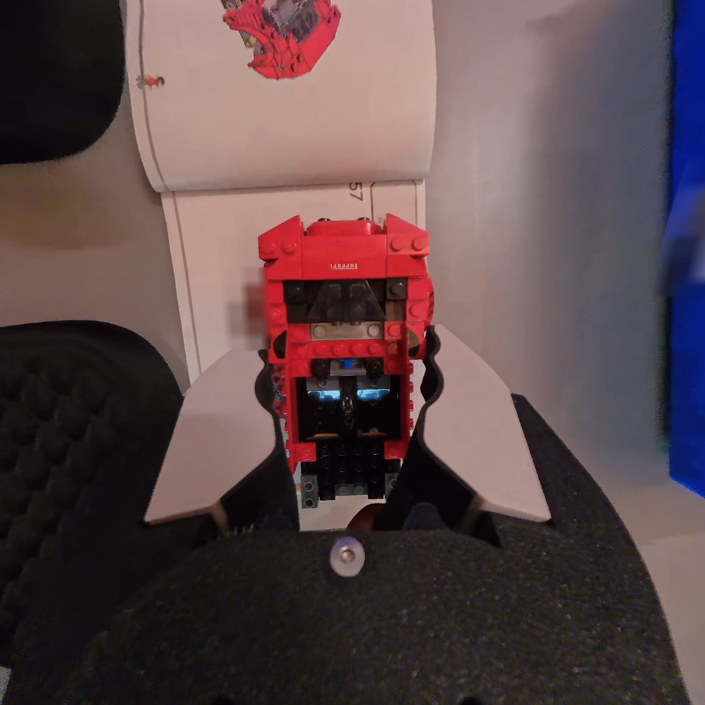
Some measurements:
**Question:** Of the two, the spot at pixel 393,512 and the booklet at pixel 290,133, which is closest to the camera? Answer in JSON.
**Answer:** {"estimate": "spot at pixel 393,512"}

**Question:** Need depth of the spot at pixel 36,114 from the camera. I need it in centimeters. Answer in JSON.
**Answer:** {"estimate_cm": 12}

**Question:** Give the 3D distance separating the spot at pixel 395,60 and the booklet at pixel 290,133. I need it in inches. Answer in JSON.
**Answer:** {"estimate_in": 2}

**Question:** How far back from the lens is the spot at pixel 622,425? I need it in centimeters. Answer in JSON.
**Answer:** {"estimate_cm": 17}

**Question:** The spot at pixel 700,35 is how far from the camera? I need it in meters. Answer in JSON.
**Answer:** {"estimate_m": 0.13}

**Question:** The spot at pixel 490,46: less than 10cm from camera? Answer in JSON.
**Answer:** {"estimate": false}

